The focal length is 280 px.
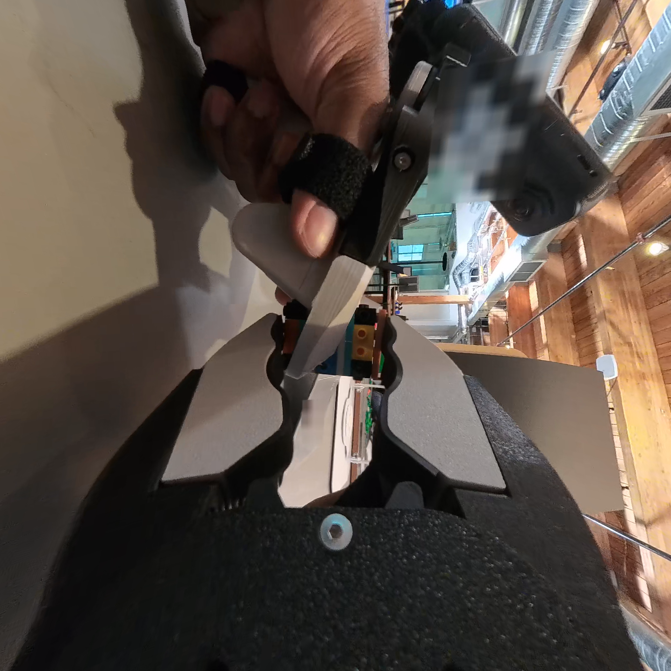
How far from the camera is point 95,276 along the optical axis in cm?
9.7

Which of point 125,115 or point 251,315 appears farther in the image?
point 251,315

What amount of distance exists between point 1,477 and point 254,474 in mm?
70

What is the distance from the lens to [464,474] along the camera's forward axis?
0.209 feet

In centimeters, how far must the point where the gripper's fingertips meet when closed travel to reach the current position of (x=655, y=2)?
481.6

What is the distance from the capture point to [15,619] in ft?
0.255

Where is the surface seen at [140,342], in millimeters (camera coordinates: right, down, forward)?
(-79, 3, 114)

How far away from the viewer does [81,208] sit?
0.093m

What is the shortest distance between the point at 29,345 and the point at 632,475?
13.538 ft

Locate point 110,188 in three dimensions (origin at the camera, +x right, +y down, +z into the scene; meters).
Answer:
(-0.081, -0.053, 0.102)

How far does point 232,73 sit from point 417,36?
8.2 centimetres

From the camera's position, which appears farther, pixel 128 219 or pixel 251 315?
pixel 251 315

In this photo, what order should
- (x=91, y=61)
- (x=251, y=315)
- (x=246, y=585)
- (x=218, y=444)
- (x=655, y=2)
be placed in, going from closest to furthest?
1. (x=246, y=585)
2. (x=218, y=444)
3. (x=91, y=61)
4. (x=251, y=315)
5. (x=655, y=2)

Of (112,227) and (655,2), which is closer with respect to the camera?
(112,227)

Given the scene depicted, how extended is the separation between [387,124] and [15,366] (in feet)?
0.454

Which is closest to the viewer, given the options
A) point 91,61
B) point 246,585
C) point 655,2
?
point 246,585

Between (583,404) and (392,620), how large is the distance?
764 mm

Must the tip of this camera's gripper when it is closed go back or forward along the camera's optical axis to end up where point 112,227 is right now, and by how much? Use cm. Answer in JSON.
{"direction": "back", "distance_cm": 4.2}

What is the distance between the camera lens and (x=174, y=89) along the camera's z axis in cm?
12.9

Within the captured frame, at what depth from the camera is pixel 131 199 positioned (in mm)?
109

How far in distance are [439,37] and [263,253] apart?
0.121m

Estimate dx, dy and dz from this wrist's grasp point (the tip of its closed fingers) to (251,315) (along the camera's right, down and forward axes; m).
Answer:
(-0.059, -0.006, 0.054)

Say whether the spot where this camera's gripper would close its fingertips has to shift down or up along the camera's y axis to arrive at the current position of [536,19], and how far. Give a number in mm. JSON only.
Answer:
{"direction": "up", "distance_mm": 4121}

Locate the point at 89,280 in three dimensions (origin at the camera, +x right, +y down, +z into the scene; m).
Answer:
(-0.083, -0.019, 0.095)

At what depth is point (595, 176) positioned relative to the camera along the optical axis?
0.122 m

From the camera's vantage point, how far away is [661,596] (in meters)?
2.382

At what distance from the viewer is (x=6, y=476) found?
7.6 centimetres
